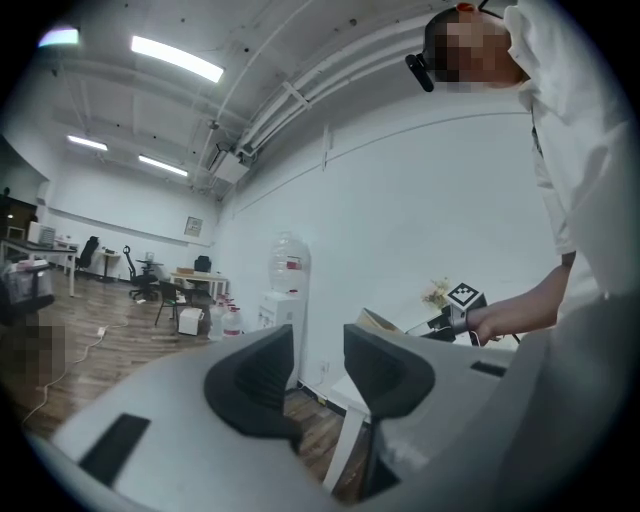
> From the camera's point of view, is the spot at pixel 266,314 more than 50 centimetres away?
Yep
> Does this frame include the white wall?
Yep
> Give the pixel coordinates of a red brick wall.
I'd need a view that shows the red brick wall, and this one doesn't.
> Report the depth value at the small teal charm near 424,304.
I don't see any small teal charm in this image.
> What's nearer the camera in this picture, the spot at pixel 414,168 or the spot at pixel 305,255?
The spot at pixel 414,168
